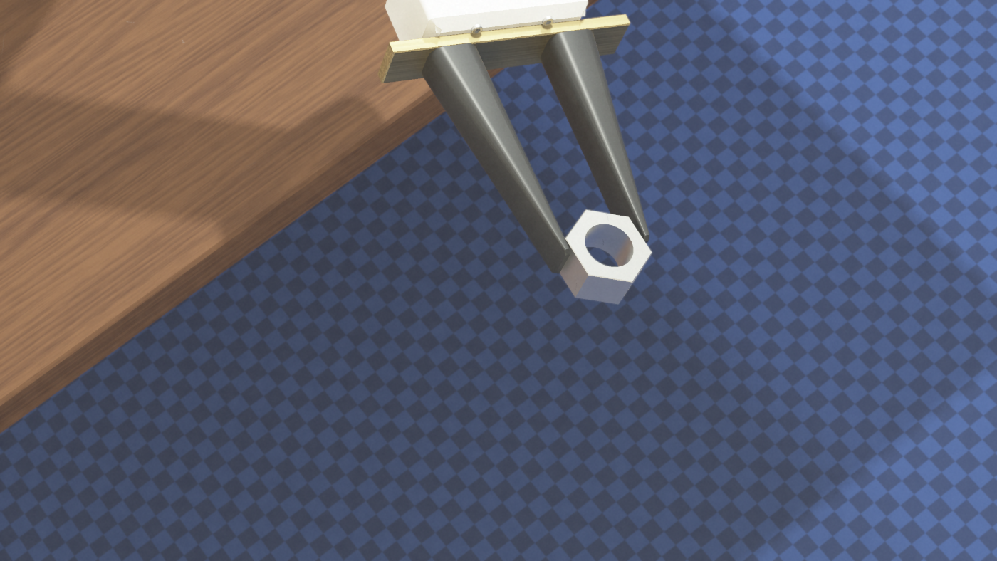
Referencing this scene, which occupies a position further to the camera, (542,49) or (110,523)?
(110,523)

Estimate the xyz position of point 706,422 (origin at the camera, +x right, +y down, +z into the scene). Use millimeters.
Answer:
(177, 121, 1613)

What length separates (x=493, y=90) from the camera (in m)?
0.79

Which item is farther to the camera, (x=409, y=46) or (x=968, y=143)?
(x=968, y=143)

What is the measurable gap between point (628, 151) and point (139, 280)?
0.78 metres

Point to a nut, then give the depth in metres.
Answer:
(612, 240), 0.774 metres

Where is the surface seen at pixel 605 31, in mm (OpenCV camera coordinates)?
(47, -109, 826)

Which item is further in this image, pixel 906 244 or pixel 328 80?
pixel 906 244

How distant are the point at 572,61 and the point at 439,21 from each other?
61 mm

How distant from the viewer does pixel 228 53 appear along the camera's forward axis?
3.476 feet

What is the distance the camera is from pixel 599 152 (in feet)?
2.60

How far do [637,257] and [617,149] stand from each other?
0.173 feet

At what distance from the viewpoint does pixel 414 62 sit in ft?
2.60

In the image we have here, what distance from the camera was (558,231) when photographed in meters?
0.76

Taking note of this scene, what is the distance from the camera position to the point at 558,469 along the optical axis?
161.1 cm

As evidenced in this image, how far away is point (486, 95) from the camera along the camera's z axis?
0.78 metres

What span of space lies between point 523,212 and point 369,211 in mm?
966

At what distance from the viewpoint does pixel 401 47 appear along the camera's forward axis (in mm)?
783
